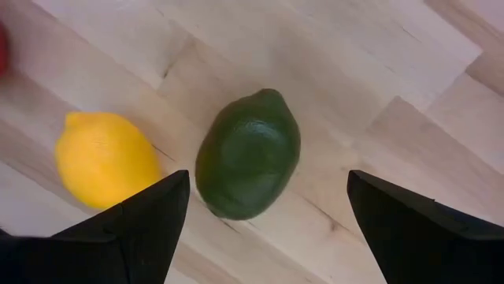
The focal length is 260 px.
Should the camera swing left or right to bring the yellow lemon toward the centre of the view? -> left
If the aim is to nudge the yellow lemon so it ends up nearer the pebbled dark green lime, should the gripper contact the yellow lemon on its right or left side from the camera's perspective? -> left
